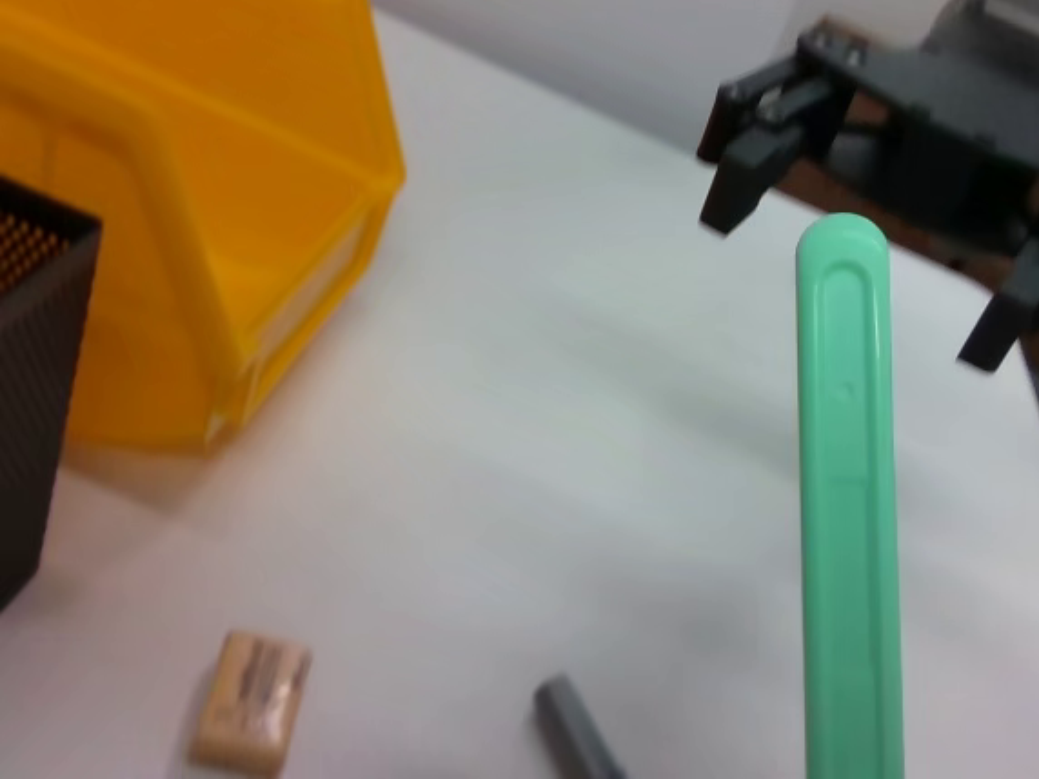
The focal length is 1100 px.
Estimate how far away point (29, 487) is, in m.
0.255
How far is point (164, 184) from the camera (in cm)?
26.5
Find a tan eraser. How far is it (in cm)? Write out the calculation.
Pixel: (244, 732)
Opposite edges: (210, 694), (294, 716)
Apparent size = √((294 − 210)² + (716 − 694)²) = 87 px
True size ≈ 2.1 cm
Depth = focal length × true size ÷ apparent size = 1100 × 2.1 ÷ 87 = 26.6 cm
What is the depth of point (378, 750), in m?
0.287
